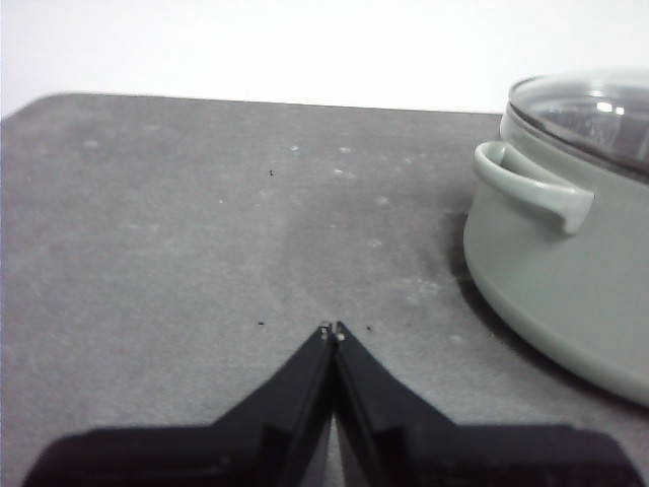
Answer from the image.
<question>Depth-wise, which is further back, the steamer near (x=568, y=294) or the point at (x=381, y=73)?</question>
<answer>point at (x=381, y=73)</answer>
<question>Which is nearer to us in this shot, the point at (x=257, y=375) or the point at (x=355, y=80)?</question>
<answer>point at (x=257, y=375)</answer>
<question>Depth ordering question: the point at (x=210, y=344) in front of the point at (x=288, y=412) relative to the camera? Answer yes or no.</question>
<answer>no</answer>
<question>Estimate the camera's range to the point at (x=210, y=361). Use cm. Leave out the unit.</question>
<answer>27.6</answer>
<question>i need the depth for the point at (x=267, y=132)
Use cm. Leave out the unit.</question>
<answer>62.5</answer>
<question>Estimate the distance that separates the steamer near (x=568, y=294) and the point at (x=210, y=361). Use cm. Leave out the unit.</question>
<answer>20.7</answer>
